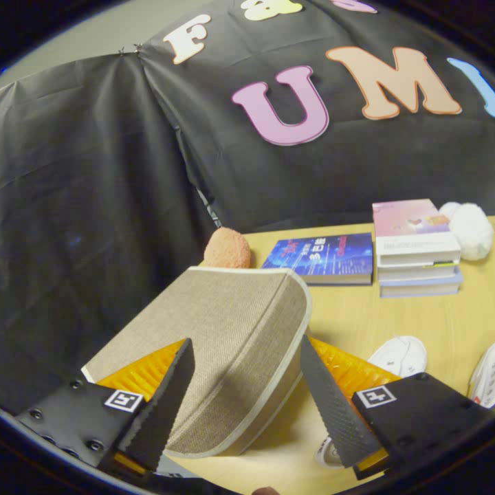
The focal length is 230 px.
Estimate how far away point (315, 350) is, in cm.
12.1
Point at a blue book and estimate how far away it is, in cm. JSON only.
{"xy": [333, 258], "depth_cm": 47.3}
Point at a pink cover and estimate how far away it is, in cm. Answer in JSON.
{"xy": [406, 217], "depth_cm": 40.6}
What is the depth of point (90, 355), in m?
0.569
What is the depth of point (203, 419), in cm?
12.1
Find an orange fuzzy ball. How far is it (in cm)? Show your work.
Position in the image: (226, 255)
Endpoints: (206, 247), (249, 247)
Size in the image = 249 − 206 = 43 px
Physical size ≈ 11.9 cm
Depth = focal length × physical size ÷ size in the image = 230 × 11.9 ÷ 43 = 63.7 cm
